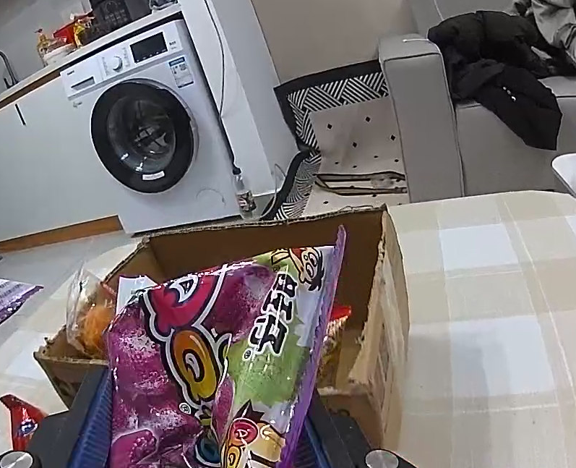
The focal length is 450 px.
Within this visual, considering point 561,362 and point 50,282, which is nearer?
point 561,362

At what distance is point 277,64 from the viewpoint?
8.507 feet

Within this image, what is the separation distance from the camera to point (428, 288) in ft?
1.31

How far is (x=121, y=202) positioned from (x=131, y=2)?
112.8 cm

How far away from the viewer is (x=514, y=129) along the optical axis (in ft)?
4.15

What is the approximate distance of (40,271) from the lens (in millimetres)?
2295

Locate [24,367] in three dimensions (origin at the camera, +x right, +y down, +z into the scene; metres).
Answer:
(-0.301, 0.154, 0.431)

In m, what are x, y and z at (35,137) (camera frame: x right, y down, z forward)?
(-1.457, -0.607, 2.274)

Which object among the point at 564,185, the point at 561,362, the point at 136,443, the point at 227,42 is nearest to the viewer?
the point at 136,443

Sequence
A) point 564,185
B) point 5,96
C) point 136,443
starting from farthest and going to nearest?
point 5,96, point 564,185, point 136,443

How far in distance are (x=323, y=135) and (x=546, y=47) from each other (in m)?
1.43

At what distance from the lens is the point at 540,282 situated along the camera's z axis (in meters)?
0.36

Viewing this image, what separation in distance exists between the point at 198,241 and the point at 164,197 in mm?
1869

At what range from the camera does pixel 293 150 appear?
2598mm

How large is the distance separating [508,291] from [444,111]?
104.6 cm

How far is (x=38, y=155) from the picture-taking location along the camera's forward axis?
2.33m

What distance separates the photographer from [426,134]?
132.3 centimetres

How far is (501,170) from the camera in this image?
1.36 meters

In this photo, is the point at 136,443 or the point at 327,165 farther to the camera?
the point at 327,165

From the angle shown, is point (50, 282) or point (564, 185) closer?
point (564, 185)

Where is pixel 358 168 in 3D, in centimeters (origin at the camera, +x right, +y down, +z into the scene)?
(38.8, -35.6, 238.6)

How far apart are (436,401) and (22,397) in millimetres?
397

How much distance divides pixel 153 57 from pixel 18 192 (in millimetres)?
1454
